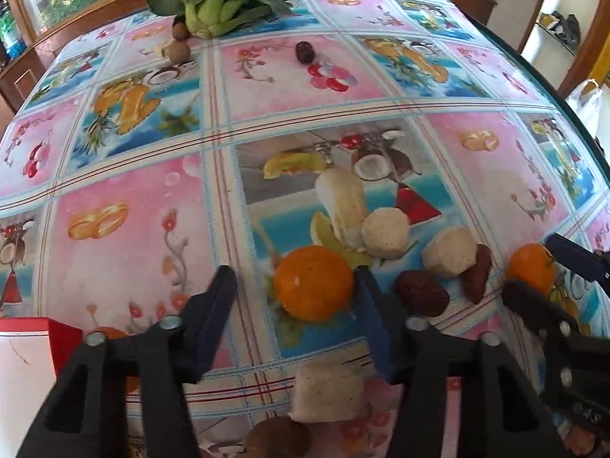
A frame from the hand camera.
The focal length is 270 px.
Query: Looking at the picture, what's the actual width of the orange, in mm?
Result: 32
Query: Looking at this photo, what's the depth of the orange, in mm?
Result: 99
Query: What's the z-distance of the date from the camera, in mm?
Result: 206
